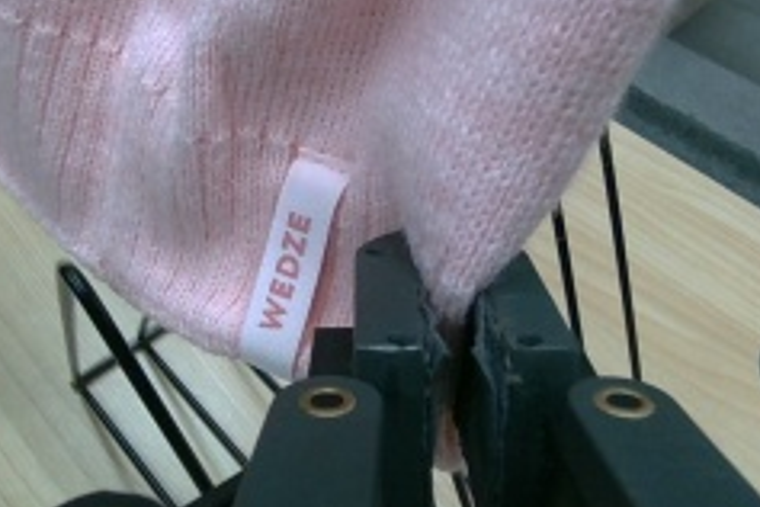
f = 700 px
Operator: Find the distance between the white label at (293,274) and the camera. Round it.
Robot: 13 cm, roughly.
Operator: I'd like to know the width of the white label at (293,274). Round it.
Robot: It's about 1 cm across.
